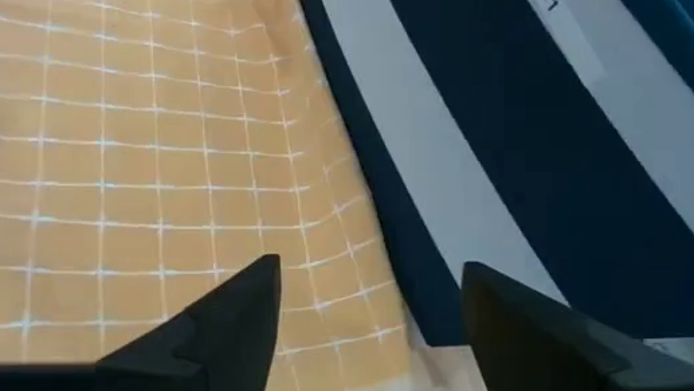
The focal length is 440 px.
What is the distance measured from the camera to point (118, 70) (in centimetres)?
31.5

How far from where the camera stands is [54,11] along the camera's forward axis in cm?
31.0

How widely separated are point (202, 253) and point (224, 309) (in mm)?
229

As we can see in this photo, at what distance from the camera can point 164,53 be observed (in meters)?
0.341

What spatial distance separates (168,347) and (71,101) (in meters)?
0.292

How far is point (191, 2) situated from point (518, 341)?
1.295 ft

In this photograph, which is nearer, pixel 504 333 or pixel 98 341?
pixel 504 333

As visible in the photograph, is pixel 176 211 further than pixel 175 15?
No

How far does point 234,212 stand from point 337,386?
0.460 ft

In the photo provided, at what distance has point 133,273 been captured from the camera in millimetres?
261

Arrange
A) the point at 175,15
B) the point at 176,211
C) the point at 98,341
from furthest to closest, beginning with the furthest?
the point at 175,15 > the point at 176,211 > the point at 98,341

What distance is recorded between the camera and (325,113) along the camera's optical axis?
349 millimetres

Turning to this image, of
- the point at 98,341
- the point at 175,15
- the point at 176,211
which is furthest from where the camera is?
the point at 175,15

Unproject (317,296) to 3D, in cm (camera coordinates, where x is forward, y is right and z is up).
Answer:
(31.5, -2.2, -7.3)

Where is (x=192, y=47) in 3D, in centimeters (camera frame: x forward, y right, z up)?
(35.7, -12.9, 12.3)

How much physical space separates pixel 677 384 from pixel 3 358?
27.6 centimetres

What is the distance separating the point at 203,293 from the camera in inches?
10.87

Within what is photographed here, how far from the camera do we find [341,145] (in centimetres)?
33.6

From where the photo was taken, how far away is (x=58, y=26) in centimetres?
30.7

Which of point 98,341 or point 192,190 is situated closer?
point 98,341

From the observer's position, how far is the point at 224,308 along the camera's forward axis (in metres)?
0.074

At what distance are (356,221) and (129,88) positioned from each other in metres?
0.194

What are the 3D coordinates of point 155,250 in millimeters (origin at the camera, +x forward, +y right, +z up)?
(273, -123, -35)
